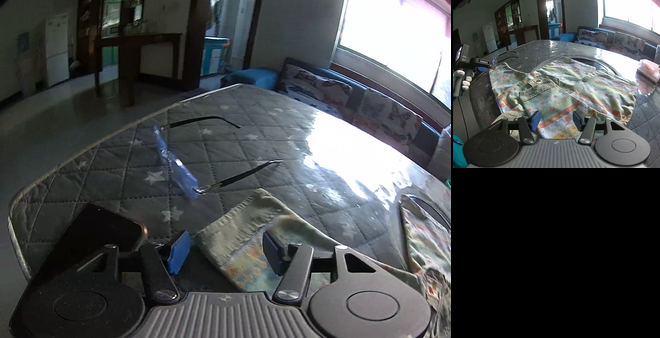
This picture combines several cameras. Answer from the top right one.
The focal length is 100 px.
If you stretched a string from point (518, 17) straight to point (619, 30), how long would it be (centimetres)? Approximately 323.2 centimetres.
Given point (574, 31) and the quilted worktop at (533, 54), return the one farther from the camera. Point (574, 31) is more distant.
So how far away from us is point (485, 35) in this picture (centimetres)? Close to 286.4 centimetres.
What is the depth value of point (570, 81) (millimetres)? I'd say 286 millimetres.
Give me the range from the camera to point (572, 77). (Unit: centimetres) Point (572, 77) sits about 29.8 centimetres away.
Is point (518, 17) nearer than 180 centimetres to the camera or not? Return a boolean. false
